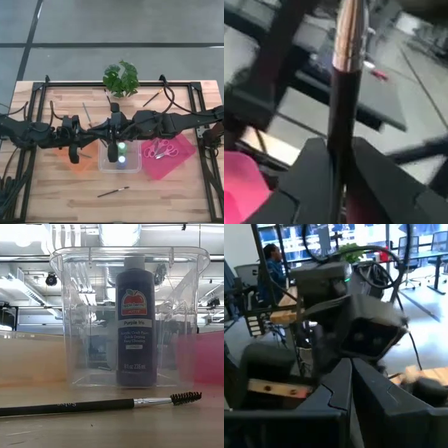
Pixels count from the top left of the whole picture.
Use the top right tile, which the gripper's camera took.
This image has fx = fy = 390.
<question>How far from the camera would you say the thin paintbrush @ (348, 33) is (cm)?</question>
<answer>Roughly 8.7 centimetres from the viewpoint.</answer>
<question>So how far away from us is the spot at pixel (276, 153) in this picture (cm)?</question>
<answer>79.3 centimetres.</answer>
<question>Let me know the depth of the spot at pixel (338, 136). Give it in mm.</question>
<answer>Approximately 98 millimetres.</answer>
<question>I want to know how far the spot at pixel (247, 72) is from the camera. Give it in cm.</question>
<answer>Estimated at 61.5 centimetres.</answer>
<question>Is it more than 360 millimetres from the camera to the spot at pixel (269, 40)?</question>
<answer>yes</answer>
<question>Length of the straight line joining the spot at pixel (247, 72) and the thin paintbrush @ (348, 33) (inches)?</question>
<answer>The distance is about 21.6 inches.</answer>
